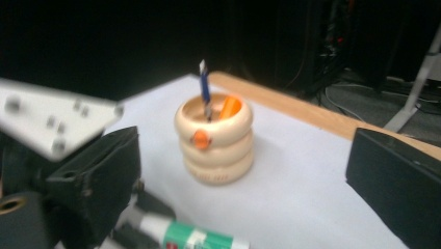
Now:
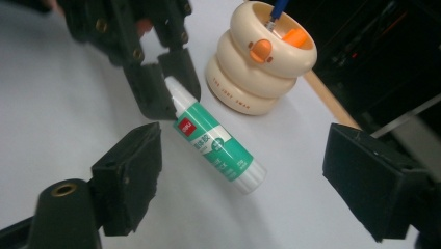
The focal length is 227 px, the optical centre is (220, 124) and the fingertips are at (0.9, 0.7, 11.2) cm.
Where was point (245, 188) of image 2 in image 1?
out of view
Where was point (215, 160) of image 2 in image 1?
out of view
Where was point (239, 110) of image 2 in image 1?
[223, 182]
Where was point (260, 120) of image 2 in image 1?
[248, 177]
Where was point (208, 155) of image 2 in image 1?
out of view
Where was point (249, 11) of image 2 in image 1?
[180, 116]
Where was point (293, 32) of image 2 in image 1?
[227, 100]
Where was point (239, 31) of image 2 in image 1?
[181, 133]
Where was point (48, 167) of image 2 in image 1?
out of view
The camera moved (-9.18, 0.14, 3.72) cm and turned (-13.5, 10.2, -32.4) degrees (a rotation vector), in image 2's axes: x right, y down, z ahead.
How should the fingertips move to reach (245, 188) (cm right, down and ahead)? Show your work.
In image 1: out of view, so can't triangulate
Estimated depth ≈ 15.3 cm
Right of the camera = (x − centre x) × depth / focal length = (245 − 220) × 15.3 / 227 = 1.7 cm
Down from the camera = (y − centre y) × depth / focal length = (188 − 124) × 15.3 / 227 = 4.3 cm
From the fingertips = (right, down, depth) − fingertips = (1.7, 4.3, 15.3) − (0.9, 0.7, 11.2) = (0.8, 3.6, 4.1) cm
Between the fingers? no
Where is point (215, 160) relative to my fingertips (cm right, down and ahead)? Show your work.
In image 1: out of view, so can't triangulate
Estimated depth ≈ 15.1 cm
Right of the camera = (x − centre x) × depth / focal length = (215 − 220) × 15.1 / 227 = -0.3 cm
Down from the camera = (y − centre y) × depth / focal length = (160 − 124) × 15.1 / 227 = 2.4 cm
From the fingertips = (right, down, depth) − fingertips = (-0.3, 2.4, 15.1) − (0.9, 0.7, 11.2) = (-1.2, 1.7, 3.9) cm
Between the fingers? no
